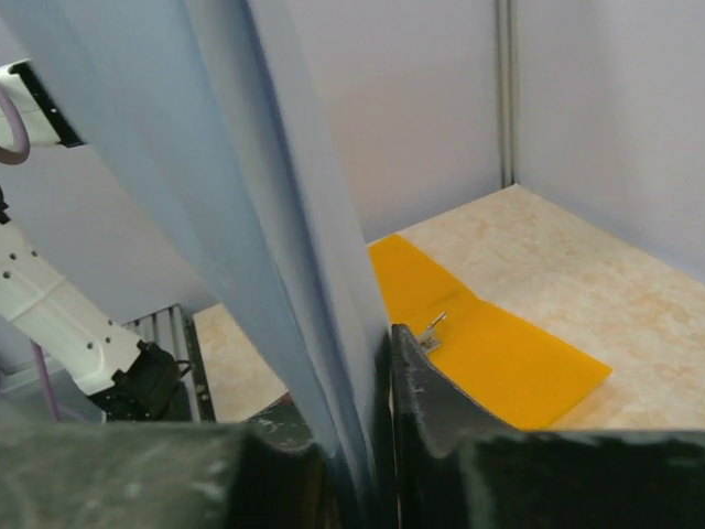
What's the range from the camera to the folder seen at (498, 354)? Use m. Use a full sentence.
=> The scene depth at the folder seen at (498, 354) is 0.634 m.
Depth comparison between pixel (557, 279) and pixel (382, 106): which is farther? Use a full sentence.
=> In terms of distance to the camera, between pixel (557, 279) and pixel (382, 106) the larger belongs to pixel (382, 106).
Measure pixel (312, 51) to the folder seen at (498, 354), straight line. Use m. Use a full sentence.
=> Measured point to point, pixel (312, 51) and the folder seen at (498, 354) are 0.551 m apart.
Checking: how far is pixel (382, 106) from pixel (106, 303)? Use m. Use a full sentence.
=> Taking depth into account, pixel (382, 106) and pixel (106, 303) are 0.590 m apart.
